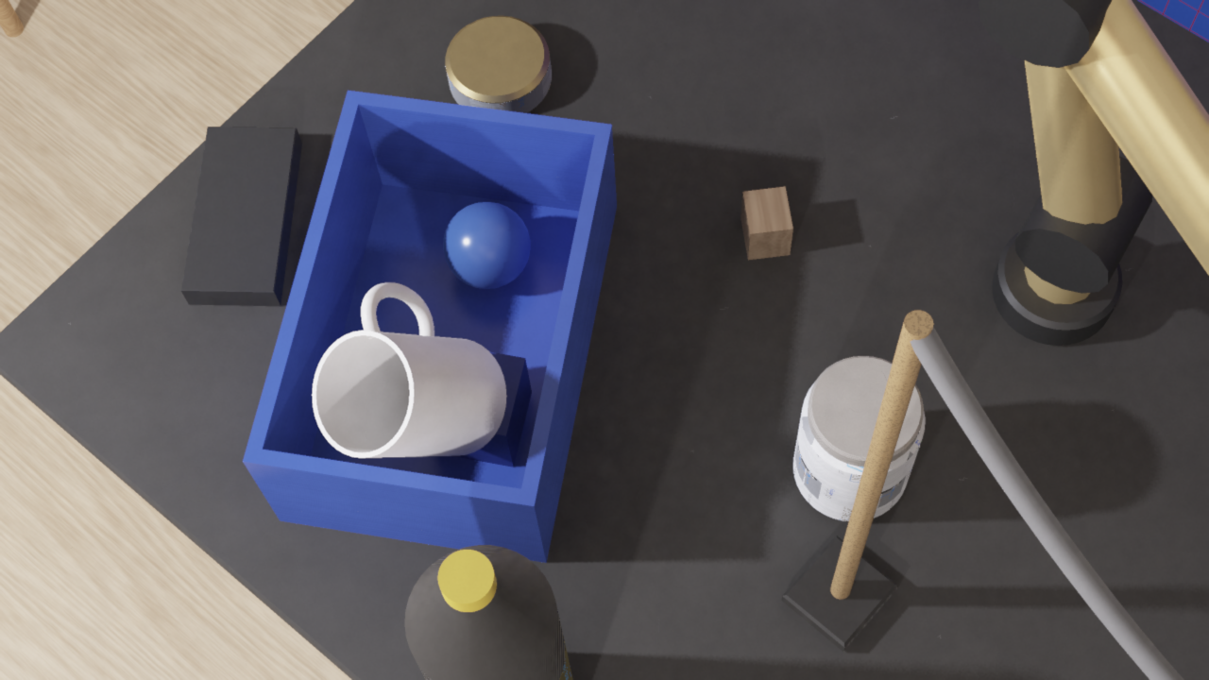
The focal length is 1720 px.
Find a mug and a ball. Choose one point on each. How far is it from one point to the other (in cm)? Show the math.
Mug: at (380, 388), depth ≈ 119.3 cm
Ball: at (486, 245), depth ≈ 128.0 cm
Gap in the image plane ≈ 12.5 cm
Depth gap = 128.0 - 119.3 = 8.7 cm
Distance = sqrt(gap in the image plane^2 + depth gap^2) = sqrt(12.5^2 + 8.7^2) = 15.2 cm
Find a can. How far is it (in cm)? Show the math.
Location: (499, 65)
Opposite edges: (445, 55), (550, 69)
Apparent span = sqrt((550 - 445)^2 + (69 - 55)^2) = 106 px
Physical span ≈ 8.6 cm
Depth = focal length * physical span / apparent span = 1720 * 8.6 / 106 = 139.5 cm
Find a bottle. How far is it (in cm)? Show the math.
Location: (485, 619)
Opposite edges: (405, 612), (557, 612)
Apparent span = 557 - 405 = 152 px
Physical span ≈ 8.6 cm
Depth = focal length * physical span / apparent span = 1720 * 8.6 / 152 = 97.3 cm
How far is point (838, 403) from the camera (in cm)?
115.6
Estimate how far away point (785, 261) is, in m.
1.34
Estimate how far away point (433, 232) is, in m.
1.36
